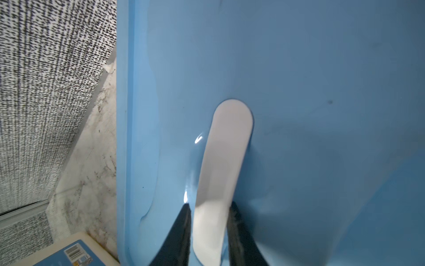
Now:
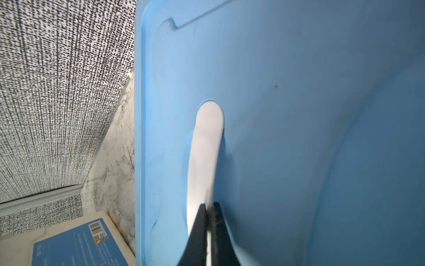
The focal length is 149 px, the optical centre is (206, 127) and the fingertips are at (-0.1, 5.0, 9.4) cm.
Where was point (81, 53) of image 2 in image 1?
[34, 38]
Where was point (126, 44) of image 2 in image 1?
[99, 28]
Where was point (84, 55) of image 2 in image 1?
[39, 41]
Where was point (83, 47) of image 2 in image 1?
[37, 30]
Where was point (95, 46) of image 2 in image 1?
[55, 30]
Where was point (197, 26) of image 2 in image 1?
out of view
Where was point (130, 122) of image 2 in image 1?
[112, 126]
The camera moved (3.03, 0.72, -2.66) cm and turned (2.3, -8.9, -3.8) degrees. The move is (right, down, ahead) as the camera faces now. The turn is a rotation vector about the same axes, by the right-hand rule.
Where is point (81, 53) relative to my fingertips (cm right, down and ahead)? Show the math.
In image 1: (34, 38)
Lens distortion: small
Corrected for the turn = (34, 38) rotated by (-2.3, 8.9, 3.8) degrees = (88, 49)
Disparity in x = 88 - 81 = 7 px, too small to triangulate
Depth by eye ~ 21.6 cm
Right of the camera ~ -18.2 cm
Down from the camera ~ -10.2 cm
From the fingertips = (right, down, depth) - fingertips = (-18.2, -10.2, 21.6) - (-0.1, 5.0, 9.4) = (-18.1, -15.2, 12.2) cm
If I closed now, would that point be between the fingertips? no
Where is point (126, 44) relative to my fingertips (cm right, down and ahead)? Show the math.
In image 1: (99, 28)
Lens distortion: small
Corrected for the turn = (99, 28) rotated by (-2.3, 8.9, 3.8) degrees = (138, 39)
Disparity in x = 138 - 126 = 12 px
Pixels from centre = 138 - 206 = -68 px
Depth = (focal length * move right - pixels from centre * move ahead) / disparity = (149 * 3.03 - (-68) * (-2.66)) / 12 = (451.47 - 180.88) / 12 = 270.59 / 12 = 22.5 cm
Right of the camera ~ -12.0 cm
Down from the camera ~ -11.8 cm
From the fingertips = (right, down, depth) - fingertips = (-12.0, -11.8, 22.5) - (-0.1, 5.0, 9.4) = (-11.9, -16.8, 13.1) cm
If I closed now, would that point be between the fingertips? no
